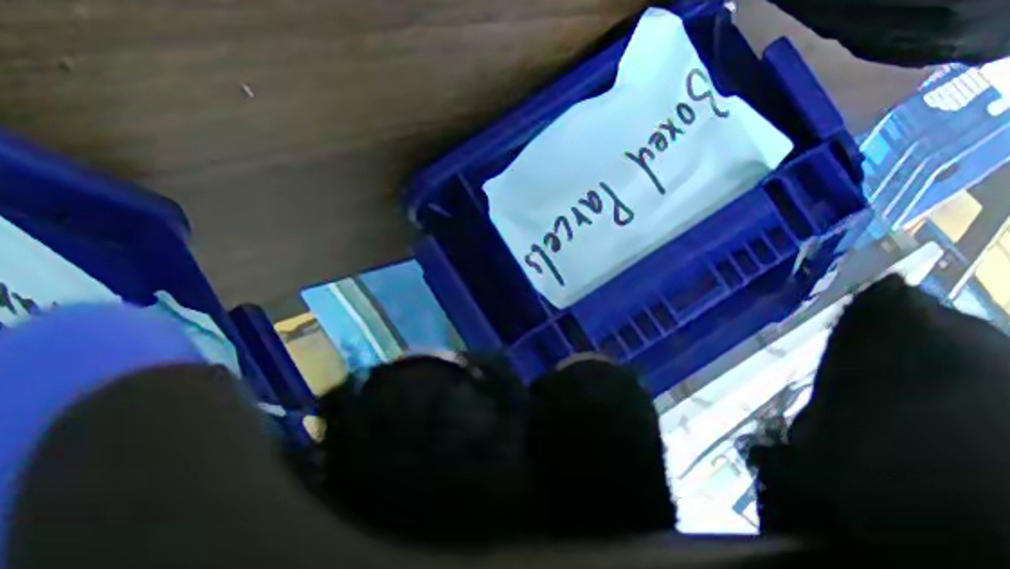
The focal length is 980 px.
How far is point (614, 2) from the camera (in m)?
0.465
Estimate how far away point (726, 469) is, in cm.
80.1
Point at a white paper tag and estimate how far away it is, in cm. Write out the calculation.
Pixel: (658, 150)
Edges: (520, 261), (714, 87)
Size in the image = sqrt((714 - 520)**2 + (261 - 87)**2) = 261 px
Physical size ~ 12.2 cm
Depth = focal length * physical size / size in the image = 980 * 12.2 / 261 = 45.8 cm
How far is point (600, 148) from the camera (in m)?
0.471
